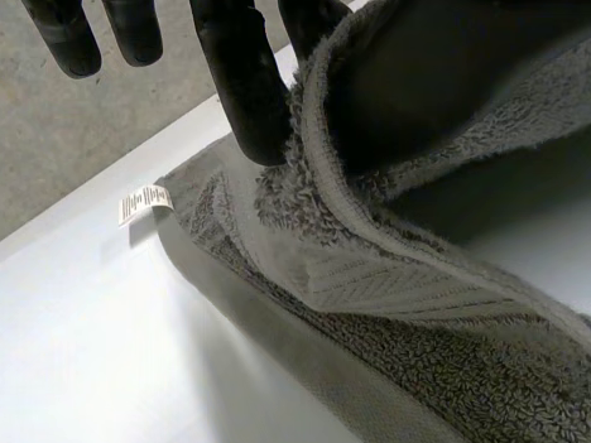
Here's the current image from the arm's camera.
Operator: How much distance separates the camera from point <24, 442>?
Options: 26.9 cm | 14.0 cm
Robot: 26.9 cm
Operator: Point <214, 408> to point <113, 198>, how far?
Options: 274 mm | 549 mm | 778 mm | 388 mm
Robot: 388 mm
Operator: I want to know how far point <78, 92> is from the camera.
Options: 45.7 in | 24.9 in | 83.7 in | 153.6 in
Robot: 24.9 in
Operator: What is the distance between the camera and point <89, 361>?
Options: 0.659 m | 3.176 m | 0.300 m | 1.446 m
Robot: 0.300 m
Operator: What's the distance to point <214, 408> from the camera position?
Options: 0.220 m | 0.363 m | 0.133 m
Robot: 0.220 m
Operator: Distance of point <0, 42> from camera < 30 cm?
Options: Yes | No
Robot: No
